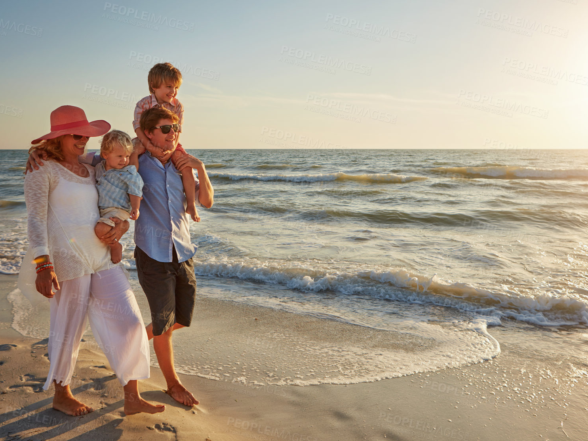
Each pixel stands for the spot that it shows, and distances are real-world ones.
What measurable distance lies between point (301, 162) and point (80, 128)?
1292 inches

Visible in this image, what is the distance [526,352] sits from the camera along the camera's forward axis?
3.81 m

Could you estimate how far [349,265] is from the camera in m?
6.55

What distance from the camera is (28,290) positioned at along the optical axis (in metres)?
2.33

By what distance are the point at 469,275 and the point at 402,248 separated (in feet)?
5.94

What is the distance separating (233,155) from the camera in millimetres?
53286

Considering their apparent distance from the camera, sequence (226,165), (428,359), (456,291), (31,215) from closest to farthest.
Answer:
1. (31,215)
2. (428,359)
3. (456,291)
4. (226,165)

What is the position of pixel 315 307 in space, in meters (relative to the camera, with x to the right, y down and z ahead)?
(0.28, 1.12, 4.98)

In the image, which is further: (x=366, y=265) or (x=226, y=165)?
(x=226, y=165)

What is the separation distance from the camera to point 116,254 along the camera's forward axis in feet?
7.99

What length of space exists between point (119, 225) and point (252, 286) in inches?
141

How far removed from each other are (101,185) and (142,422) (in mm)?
1478

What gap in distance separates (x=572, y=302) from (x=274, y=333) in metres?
3.85

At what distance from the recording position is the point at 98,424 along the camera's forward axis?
236cm

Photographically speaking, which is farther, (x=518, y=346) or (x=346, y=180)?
(x=346, y=180)

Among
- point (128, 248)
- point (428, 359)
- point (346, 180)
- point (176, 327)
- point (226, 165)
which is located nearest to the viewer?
point (176, 327)

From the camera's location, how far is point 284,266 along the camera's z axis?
635 centimetres

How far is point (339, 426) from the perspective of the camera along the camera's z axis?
105 inches

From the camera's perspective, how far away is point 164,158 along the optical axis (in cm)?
251

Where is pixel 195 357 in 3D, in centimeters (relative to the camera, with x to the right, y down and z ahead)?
(-91, 126, 358)

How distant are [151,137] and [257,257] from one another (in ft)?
15.5

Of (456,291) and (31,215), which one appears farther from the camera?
(456,291)

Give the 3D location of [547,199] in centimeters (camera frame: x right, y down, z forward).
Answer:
(957, -80, 1452)
